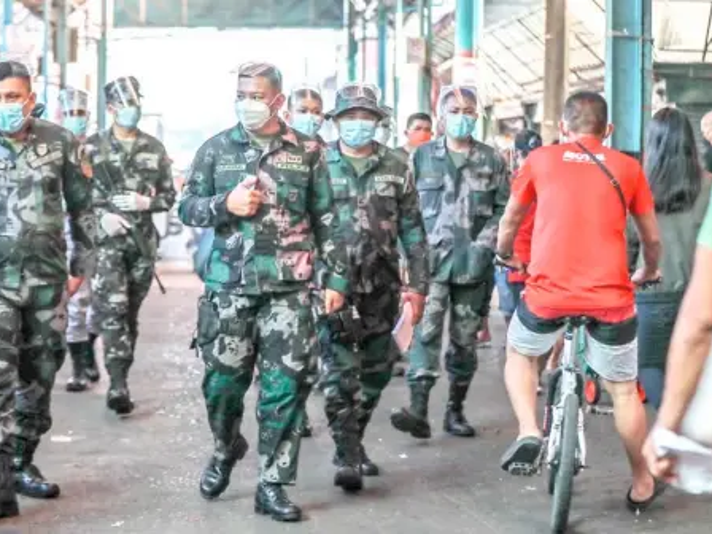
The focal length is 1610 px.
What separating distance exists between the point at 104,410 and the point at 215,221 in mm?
4001

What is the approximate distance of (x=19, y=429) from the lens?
24.9ft

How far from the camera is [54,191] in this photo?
7.54 meters

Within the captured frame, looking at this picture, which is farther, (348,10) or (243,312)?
(348,10)

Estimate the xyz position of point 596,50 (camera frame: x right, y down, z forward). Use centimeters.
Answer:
(353, -318, 2374)

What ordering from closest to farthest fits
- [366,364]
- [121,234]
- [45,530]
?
[45,530], [366,364], [121,234]

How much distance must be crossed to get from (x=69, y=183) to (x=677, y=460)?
493cm

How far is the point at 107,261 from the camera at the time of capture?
1101 centimetres

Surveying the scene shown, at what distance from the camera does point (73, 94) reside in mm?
12181

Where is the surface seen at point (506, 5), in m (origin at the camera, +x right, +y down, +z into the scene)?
(3.08, -5.36, 33.17)

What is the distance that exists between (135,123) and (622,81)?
137 inches

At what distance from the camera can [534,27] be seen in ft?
91.4

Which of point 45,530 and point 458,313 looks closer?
point 45,530

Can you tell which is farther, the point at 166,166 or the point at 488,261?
the point at 166,166

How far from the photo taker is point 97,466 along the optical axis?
28.8 feet

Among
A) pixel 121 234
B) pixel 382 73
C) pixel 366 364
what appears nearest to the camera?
pixel 366 364

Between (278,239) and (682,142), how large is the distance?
2018 mm

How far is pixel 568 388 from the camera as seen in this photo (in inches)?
283

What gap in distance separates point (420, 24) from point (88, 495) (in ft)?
67.1

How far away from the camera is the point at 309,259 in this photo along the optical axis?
7435 millimetres

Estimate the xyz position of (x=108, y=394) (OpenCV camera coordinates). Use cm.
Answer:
(-167, 86, 1085)

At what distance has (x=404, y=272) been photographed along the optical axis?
9.39 meters

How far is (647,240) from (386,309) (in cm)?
175
